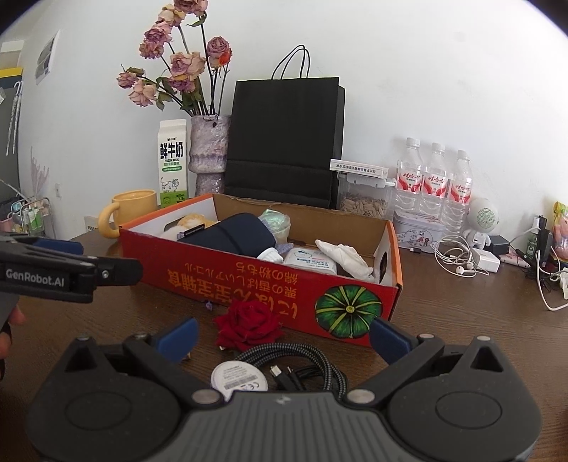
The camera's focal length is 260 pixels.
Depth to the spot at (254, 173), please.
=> Roughly 58.0 centimeters.
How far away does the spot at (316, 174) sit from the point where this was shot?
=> The camera is 52.7 centimeters from the spot at (316, 174).
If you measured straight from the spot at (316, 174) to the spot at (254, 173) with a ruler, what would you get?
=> The distance is about 14.7 centimeters.
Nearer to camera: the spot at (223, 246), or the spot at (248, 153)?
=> The nearer one is the spot at (223, 246).
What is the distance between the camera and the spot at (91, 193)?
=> Roughly 100.1 centimeters.
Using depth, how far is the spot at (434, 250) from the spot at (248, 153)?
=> I'd say 45.5 centimeters.
